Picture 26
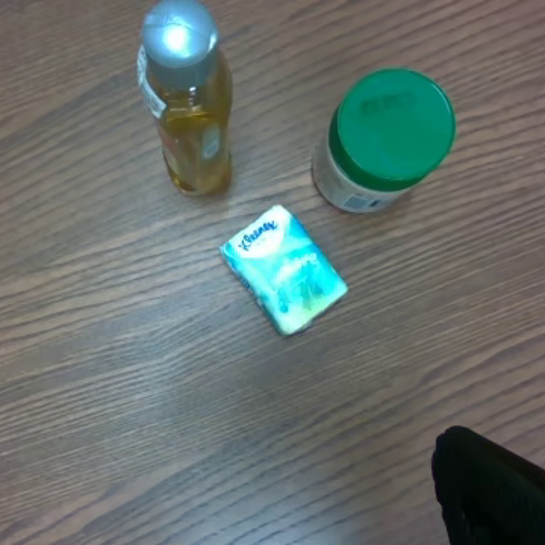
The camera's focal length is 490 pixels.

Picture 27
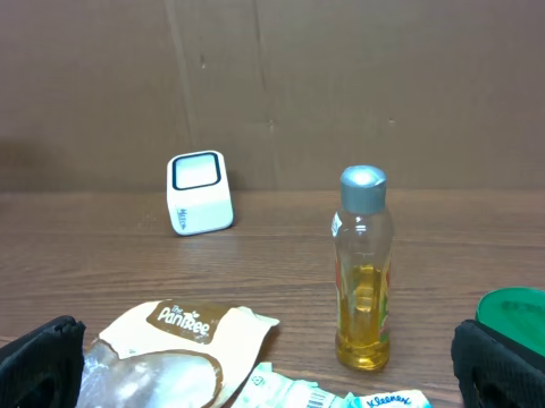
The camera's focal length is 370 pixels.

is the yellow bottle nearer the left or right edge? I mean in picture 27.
right
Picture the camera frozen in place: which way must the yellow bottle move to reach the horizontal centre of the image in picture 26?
right
